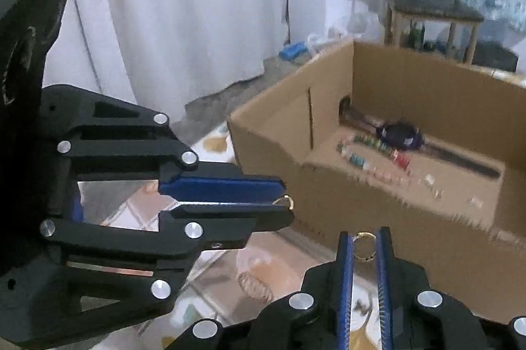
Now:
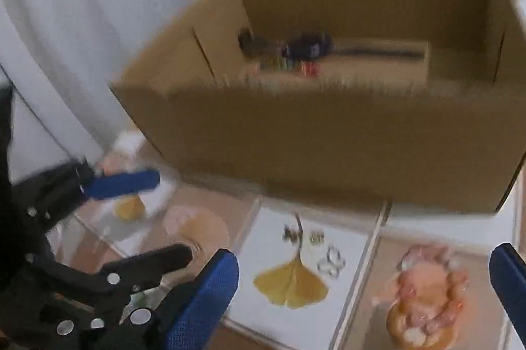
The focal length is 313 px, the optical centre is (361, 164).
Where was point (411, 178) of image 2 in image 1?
[478, 292]
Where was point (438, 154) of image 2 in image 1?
[508, 283]
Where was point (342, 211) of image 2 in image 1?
hidden
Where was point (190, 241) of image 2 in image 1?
[262, 284]
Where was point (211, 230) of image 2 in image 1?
[284, 281]
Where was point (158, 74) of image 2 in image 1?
[268, 118]
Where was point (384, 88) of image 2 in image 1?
[497, 235]
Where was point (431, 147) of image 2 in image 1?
[506, 278]
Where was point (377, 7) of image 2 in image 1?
[472, 119]
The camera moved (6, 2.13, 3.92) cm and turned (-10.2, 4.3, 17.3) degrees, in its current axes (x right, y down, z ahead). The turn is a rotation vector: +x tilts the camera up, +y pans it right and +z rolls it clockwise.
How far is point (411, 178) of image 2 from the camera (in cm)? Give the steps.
Same point in image 1: (478, 292)
Lens distortion: too large to triangulate
Estimated depth ≈ 18.8 cm
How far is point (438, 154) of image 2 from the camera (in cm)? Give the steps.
Same point in image 1: (508, 283)
Lens distortion: too large to triangulate
Estimated depth ≈ 16.4 cm
